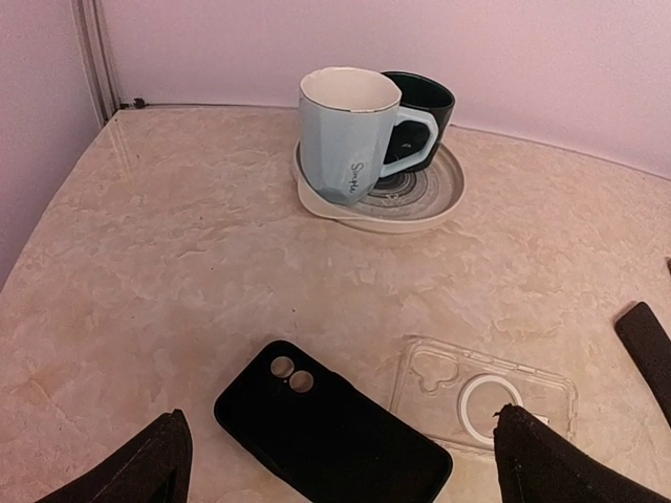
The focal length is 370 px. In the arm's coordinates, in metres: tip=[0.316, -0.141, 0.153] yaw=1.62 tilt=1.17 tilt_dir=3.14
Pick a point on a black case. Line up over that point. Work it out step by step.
Black case: pixel (325, 439)
Going straight down, the gripper lands at: (314, 480)
Error right in the image ≈ 0.007 m
Error up in the image ≈ 0.028 m
Image right, in the arm's axes = (cos(yaw), sin(yaw)) = (cos(1.62), sin(1.62)) = (-0.049, 0.999)
Image up, in the arm's axes = (-sin(yaw), cos(yaw)) = (-0.999, -0.049)
Move = error right × image right + error up × image up = 0.007 × (-0.049, 0.999) + 0.028 × (-0.999, -0.049) = (-0.028, 0.006) m
New position = tip + move = (0.316, -0.141) + (-0.028, 0.006) = (0.288, -0.135) m
Length of the move = √((-0.028)² + 0.006²) = 0.029 m
Lined up before the move (within 0.02 m)? 0.029 ≥ 0.02, so no
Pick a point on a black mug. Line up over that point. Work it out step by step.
Black mug: pixel (425, 94)
Going straight down, the gripper lands at: (314, 480)
Error right in the image ≈ 0.111 m
Error up in the image ≈ 0.360 m
Image right, in the arm's axes = (cos(yaw), sin(yaw)) = (cos(1.62), sin(1.62)) = (-0.049, 0.999)
Image up, in the arm's axes = (-sin(yaw), cos(yaw)) = (-0.999, -0.049)
Move = error right × image right + error up × image up = 0.111 × (-0.049, 0.999) + 0.360 × (-0.999, -0.049) = (-0.365, 0.093) m
New position = tip + move = (0.316, -0.141) + (-0.365, 0.093) = (-0.049, -0.048) m
Length of the move = √((-0.365)² + 0.093²) = 0.377 m
Lined up before the move (within 0.02 m)? 0.377 ≥ 0.02, so no
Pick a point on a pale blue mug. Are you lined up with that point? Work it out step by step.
Pale blue mug: pixel (343, 152)
Going straight down, the gripper lands at: (314, 480)
Error right in the image ≈ 0.014 m
Error up in the image ≈ 0.225 m
Image right, in the arm's axes = (cos(yaw), sin(yaw)) = (cos(1.62), sin(1.62)) = (-0.049, 0.999)
Image up, in the arm's axes = (-sin(yaw), cos(yaw)) = (-0.999, -0.049)
Move = error right × image right + error up × image up = 0.014 × (-0.049, 0.999) + 0.225 × (-0.999, -0.049) = (-0.225, 0.003) m
New position = tip + move = (0.316, -0.141) + (-0.225, 0.003) = (0.091, -0.138) m
Length of the move = √((-0.225)² + 0.003²) = 0.225 m
Lined up (within 0.02 m)? 0.225 ≥ 0.02, so no
